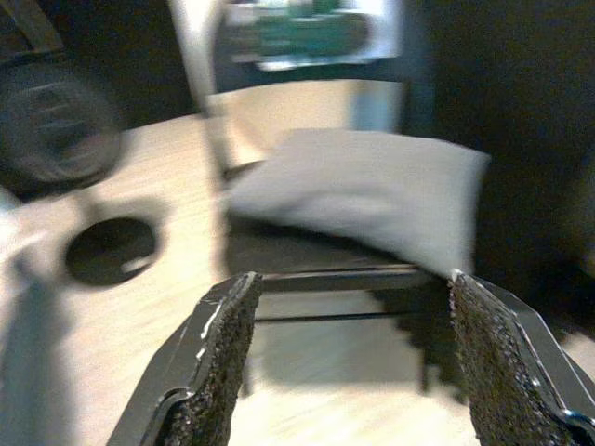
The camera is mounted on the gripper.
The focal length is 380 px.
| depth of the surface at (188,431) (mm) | 66 |
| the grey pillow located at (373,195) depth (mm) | 604 |
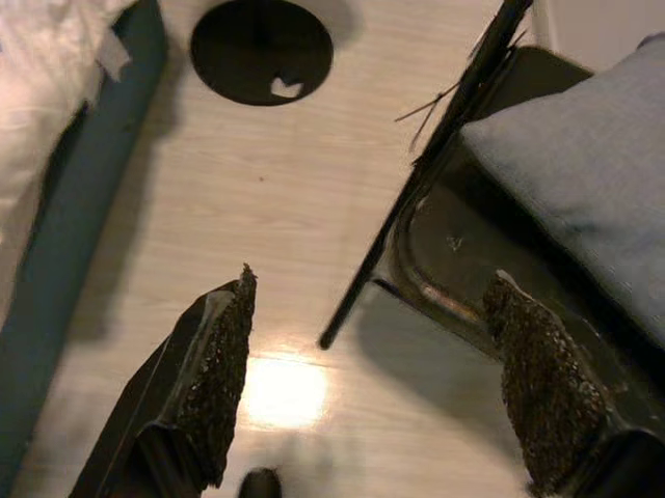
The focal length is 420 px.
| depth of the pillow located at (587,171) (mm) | 299 |
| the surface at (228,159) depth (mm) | 853 |
